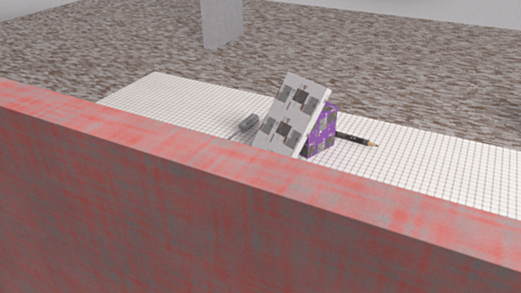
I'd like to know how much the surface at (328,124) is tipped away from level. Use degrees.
90°.
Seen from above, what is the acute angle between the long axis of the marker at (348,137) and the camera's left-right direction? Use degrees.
32°.
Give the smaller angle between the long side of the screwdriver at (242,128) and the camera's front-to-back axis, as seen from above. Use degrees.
31°.
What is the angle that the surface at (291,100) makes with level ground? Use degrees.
53°.
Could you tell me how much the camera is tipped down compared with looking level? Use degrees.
32°.
